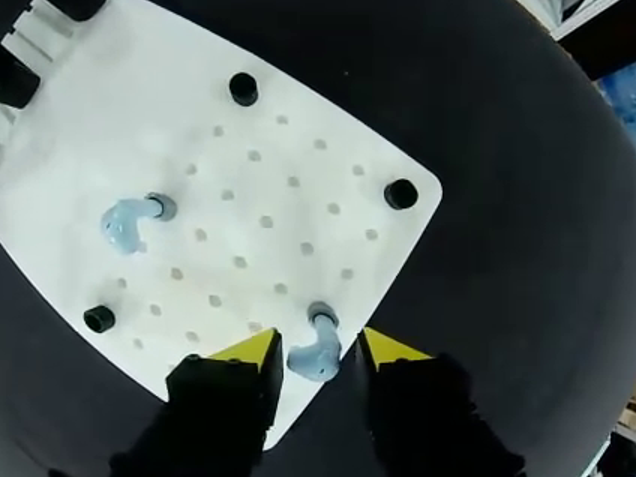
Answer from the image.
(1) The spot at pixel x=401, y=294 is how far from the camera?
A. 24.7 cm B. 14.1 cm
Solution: B. 14.1 cm
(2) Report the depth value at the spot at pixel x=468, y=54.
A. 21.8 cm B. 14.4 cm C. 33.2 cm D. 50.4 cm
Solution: B. 14.4 cm
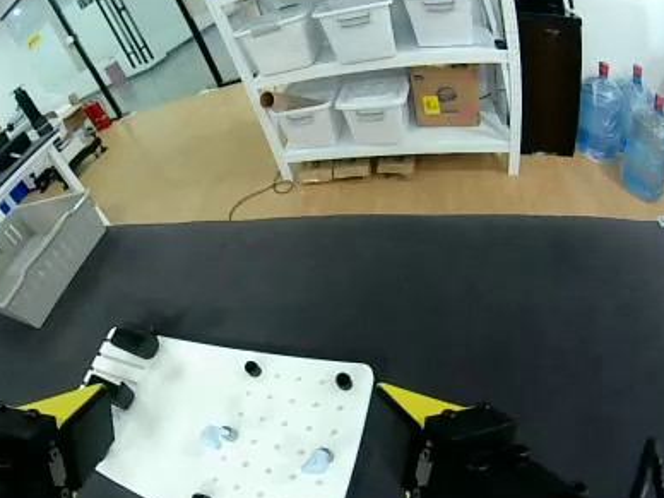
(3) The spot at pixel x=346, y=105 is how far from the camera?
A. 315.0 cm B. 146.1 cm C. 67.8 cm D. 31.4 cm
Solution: B. 146.1 cm
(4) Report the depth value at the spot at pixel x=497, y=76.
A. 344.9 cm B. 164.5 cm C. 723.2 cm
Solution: B. 164.5 cm
